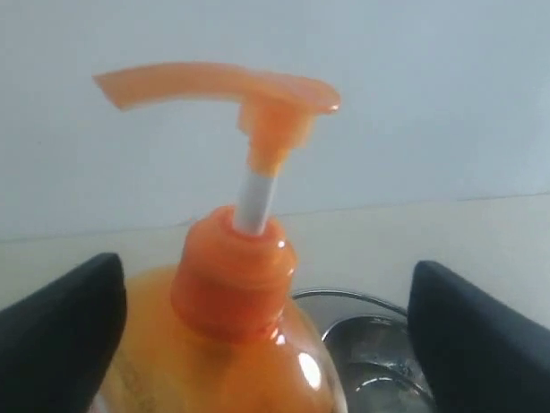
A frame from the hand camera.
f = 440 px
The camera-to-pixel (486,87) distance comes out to 0.660 m.
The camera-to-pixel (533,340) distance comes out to 0.079 m.
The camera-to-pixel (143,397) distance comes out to 0.130 m.
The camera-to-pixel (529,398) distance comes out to 0.072 m.
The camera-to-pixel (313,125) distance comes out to 0.564 m.
